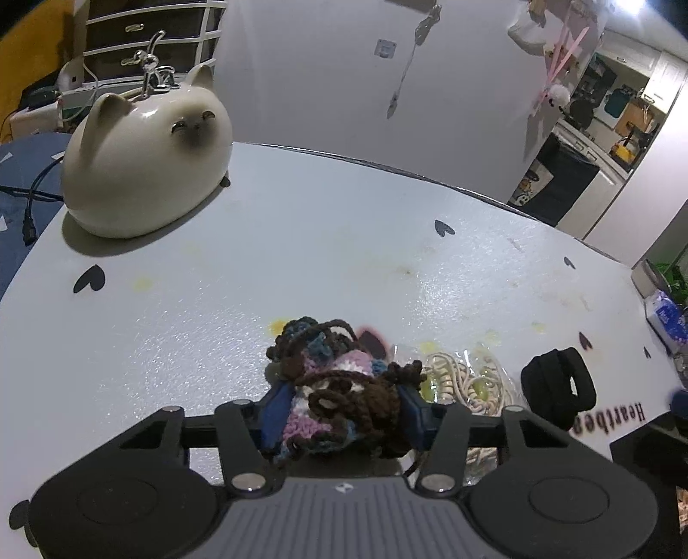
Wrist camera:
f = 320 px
Camera-to-ceramic cat range? Use mm. A rough figure will do.
181
distance camera the point at x=322, y=244
Use mm. A rough figure will do.
273
